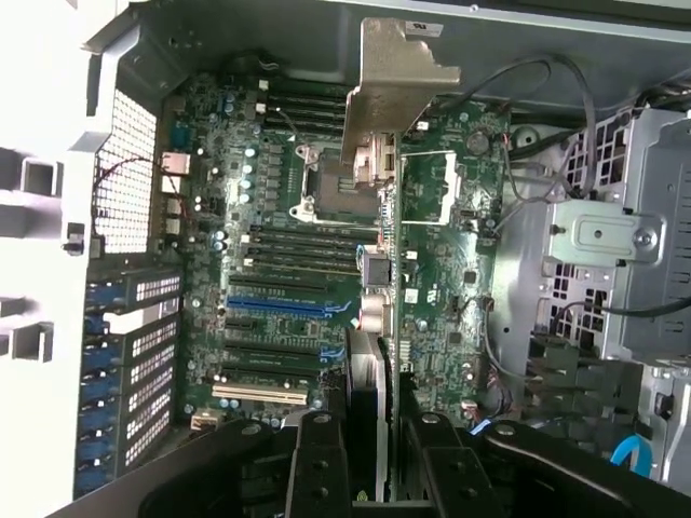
1. Need depth of the spot at (599, 145) from the camera. Tell me briefly.
The spot at (599, 145) sits about 35.7 cm away.
2. Is the spot at (175, 399) in excess of 90 cm from the lens?
no
3. how far away is the spot at (522, 161) from the camera in this shot
Tell me briefly.
41.0 cm from the camera.
4. Identify whichever of the spot at (139, 30) and the spot at (167, 422) lies farther from the camera. Tell me briefly.
Probably the spot at (167, 422).
5. Find the depth of the spot at (200, 348). Tell me briefly.
39.6 cm from the camera.
6. Give the depth of the spot at (49, 104) relative to the camera. Tell me briefly.
I'd say 40.3 cm.
